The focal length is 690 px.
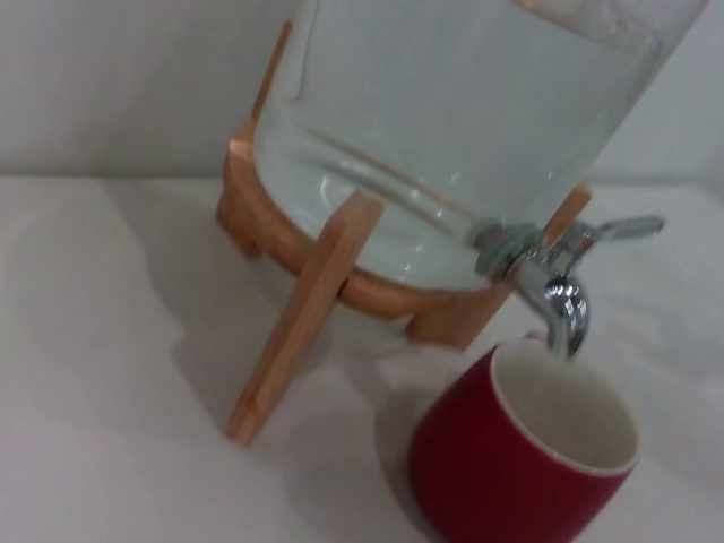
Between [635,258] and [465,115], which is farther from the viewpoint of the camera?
[635,258]

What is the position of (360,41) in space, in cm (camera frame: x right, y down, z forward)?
(0.2, -9.3, 27.5)

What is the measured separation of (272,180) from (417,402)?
165mm

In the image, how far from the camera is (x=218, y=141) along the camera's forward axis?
473mm

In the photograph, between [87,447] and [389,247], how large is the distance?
159 millimetres

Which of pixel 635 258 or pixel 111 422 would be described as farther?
pixel 635 258

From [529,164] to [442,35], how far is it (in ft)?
0.23

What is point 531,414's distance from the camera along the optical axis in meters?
0.35

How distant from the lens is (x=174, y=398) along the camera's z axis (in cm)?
34.0

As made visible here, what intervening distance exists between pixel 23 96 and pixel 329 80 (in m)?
0.20

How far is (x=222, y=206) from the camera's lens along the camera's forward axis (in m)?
0.45

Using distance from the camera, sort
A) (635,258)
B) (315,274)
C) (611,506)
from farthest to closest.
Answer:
(635,258) → (611,506) → (315,274)

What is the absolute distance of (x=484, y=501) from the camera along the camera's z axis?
0.31m

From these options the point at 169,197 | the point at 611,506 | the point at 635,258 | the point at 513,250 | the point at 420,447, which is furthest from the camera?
the point at 635,258

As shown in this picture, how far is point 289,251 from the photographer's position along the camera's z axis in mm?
296

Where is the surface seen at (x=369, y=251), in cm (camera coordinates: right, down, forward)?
(0.7, -1.0, 30.6)

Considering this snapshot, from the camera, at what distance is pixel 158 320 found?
372 mm

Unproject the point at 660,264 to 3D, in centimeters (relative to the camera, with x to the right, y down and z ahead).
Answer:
(29.5, -1.0, 67.0)

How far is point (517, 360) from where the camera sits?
34.4 centimetres

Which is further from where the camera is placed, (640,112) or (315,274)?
(640,112)

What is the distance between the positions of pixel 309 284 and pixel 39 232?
0.646 ft

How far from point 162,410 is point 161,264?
0.10m

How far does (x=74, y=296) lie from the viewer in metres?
0.36
